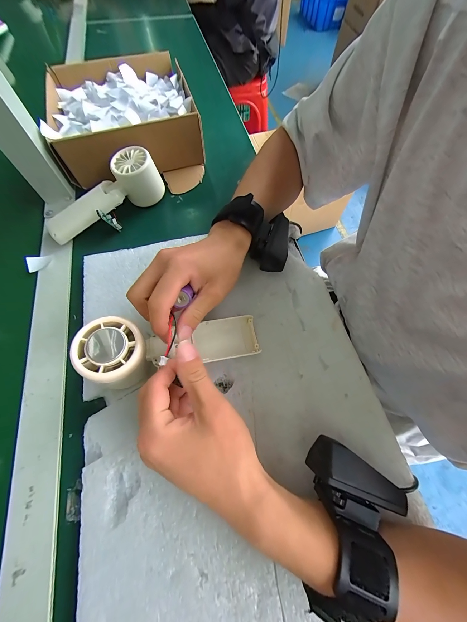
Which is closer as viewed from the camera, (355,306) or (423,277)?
(423,277)

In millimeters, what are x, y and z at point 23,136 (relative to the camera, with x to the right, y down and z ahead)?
(-245, -204, 277)

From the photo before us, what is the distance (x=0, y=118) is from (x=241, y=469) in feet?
1.370

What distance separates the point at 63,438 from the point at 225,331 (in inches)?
7.36

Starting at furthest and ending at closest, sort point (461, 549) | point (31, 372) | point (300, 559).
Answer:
point (31, 372) > point (461, 549) > point (300, 559)

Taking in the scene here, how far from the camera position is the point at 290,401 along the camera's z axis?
23.4 cm

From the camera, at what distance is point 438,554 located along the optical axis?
0.157m

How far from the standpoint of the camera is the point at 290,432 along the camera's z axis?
0.222 m

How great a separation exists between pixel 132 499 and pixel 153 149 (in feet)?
1.368

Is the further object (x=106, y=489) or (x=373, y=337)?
(x=373, y=337)

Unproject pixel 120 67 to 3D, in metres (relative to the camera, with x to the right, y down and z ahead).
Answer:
(-0.184, -0.396, 0.384)

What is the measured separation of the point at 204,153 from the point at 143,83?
0.176 meters

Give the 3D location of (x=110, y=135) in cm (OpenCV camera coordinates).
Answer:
(-16.2, -23.1, 31.1)

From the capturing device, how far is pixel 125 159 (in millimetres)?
313

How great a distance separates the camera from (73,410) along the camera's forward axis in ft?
0.766

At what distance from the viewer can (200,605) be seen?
0.560 feet

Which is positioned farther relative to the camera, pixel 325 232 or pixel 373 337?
pixel 325 232

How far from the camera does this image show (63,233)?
1.013 ft

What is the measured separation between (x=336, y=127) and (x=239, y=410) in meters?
0.321

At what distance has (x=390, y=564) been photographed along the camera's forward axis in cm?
14.0

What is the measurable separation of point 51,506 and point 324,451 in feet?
0.781

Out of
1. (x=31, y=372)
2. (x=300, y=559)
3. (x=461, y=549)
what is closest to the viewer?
(x=300, y=559)

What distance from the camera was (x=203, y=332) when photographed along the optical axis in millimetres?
249
